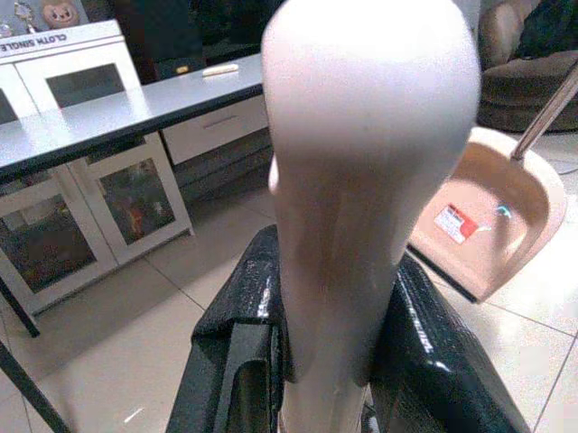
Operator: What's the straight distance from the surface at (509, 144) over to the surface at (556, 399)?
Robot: 540 mm
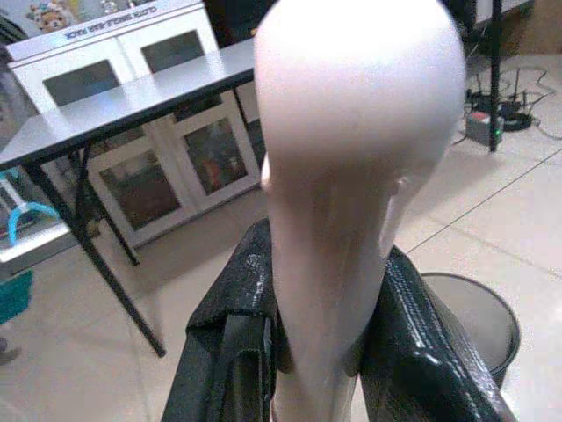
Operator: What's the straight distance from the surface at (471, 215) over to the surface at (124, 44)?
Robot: 1241 mm
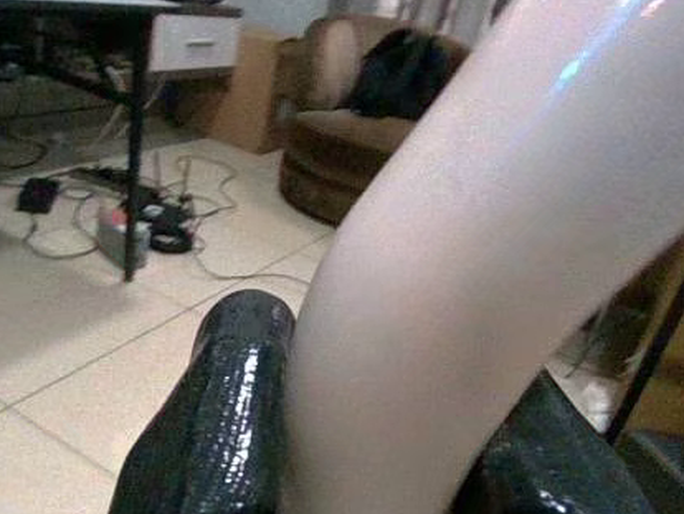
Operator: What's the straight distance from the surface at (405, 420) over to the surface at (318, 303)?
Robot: 14 mm
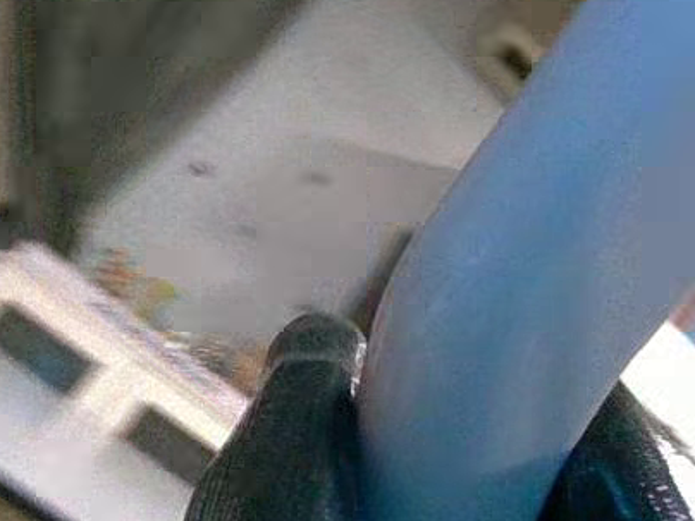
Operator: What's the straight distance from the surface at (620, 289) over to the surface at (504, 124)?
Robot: 18 mm
